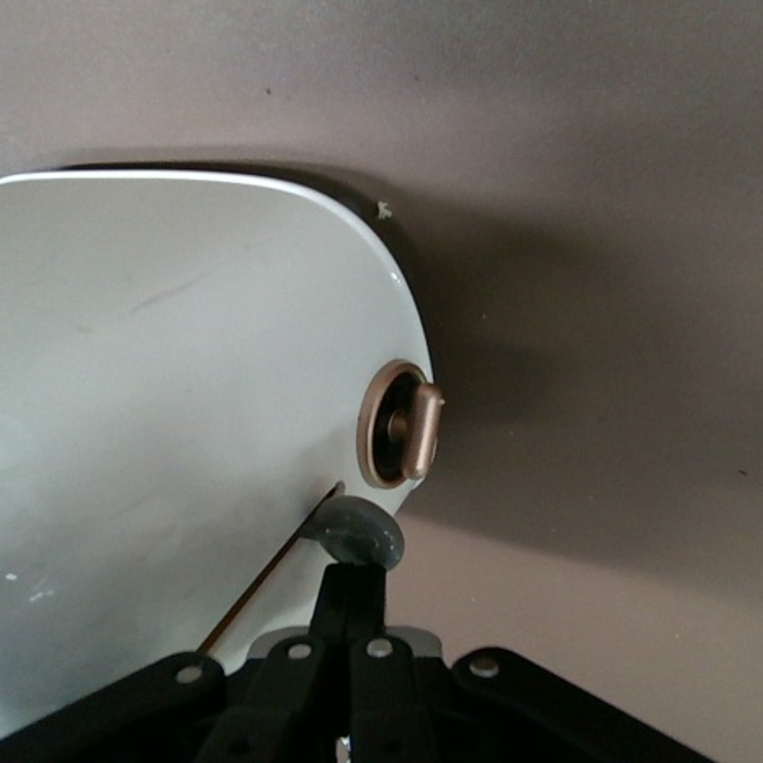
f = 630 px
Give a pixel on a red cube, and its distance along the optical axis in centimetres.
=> This image doesn't seem to have a red cube in it.
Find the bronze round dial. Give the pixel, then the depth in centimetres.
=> (x=402, y=423), 19.2cm
